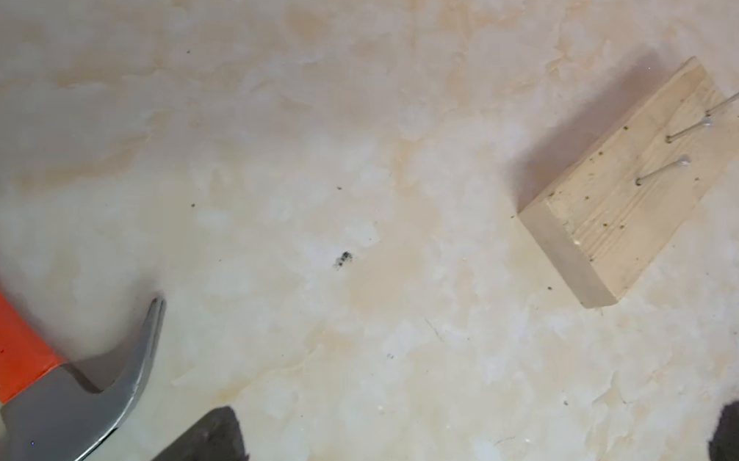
camera to the surface at 181,274 distance pls
No need to be exact. Tell me briefly.
The surface at 181,274 appears at a camera distance of 29 cm.

camera to the surface at 541,444 distance pls
No need to be exact. Tell me briefly.
The surface at 541,444 appears at a camera distance of 31 cm.

camera to the surface at 32,47 distance pls
No need to be exact. Tell me briefly.
The surface at 32,47 appears at a camera distance of 30 cm.

camera to the surface at 485,37 distance pls
No need to be exact. Tell me briefly.
The surface at 485,37 appears at a camera distance of 36 cm.

camera to the surface at 347,184 distance pls
No need to be exact. Tell me briefly.
The surface at 347,184 appears at a camera distance of 32 cm.

camera to the surface at 78,267 distance pls
No need to be exact. Tell me briefly.
The surface at 78,267 appears at a camera distance of 29 cm.

